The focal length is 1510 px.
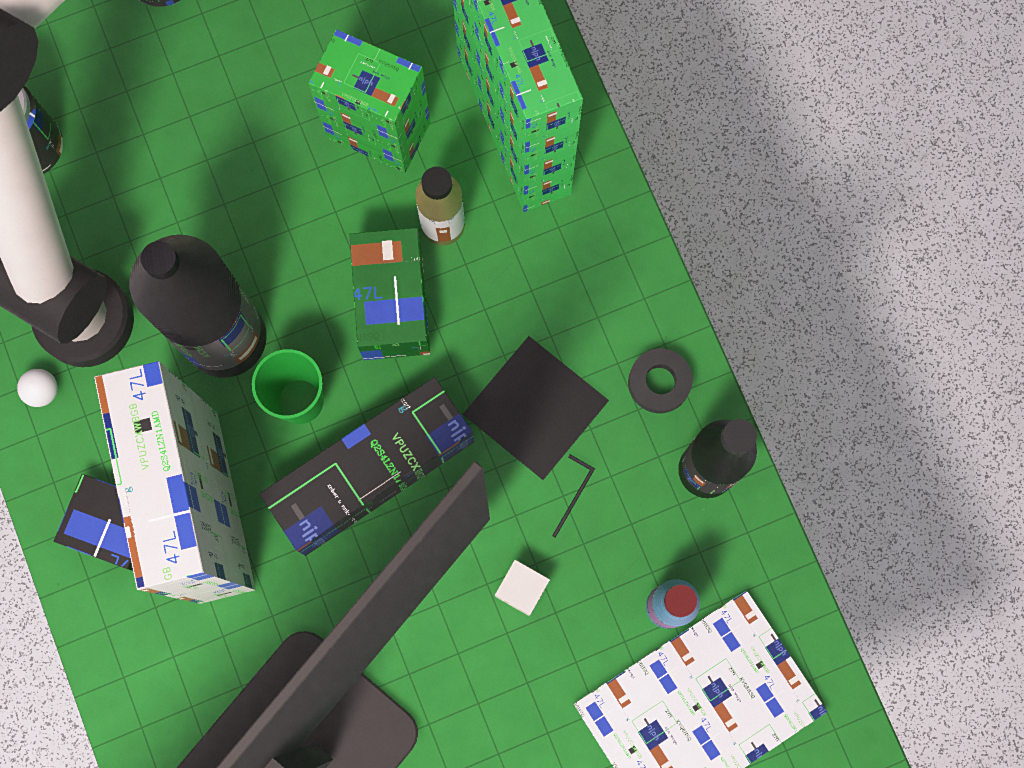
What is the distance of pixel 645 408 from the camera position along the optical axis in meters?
1.581

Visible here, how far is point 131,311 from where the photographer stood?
1.594 m

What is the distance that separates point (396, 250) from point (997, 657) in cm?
117.4

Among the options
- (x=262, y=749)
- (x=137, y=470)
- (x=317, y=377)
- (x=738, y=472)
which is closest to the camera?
(x=262, y=749)

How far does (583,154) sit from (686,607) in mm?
515

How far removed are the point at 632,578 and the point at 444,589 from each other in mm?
194

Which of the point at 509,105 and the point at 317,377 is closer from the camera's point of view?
the point at 509,105

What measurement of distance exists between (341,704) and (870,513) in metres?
1.008

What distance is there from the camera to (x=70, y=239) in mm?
1623

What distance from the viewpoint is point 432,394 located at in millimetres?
1517

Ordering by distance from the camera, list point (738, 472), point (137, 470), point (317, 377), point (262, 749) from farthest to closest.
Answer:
point (317, 377) > point (738, 472) > point (137, 470) > point (262, 749)

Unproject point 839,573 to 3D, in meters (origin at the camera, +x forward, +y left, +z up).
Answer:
(2.217, -0.480, -0.278)

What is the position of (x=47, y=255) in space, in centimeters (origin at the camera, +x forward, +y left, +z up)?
(135.8, 41.7, 11.5)

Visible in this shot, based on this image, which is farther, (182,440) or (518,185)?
(518,185)

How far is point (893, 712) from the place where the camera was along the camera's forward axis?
7.151 ft

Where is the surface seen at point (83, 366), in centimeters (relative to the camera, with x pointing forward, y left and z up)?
(158.8, 45.0, 1.8)

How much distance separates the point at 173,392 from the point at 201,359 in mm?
150

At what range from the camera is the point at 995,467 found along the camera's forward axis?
7.370ft

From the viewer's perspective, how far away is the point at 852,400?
7.432 feet

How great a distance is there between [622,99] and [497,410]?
0.921 metres

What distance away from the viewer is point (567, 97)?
1358 mm

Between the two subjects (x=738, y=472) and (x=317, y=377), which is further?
(x=317, y=377)

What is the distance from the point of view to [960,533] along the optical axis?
222.8cm
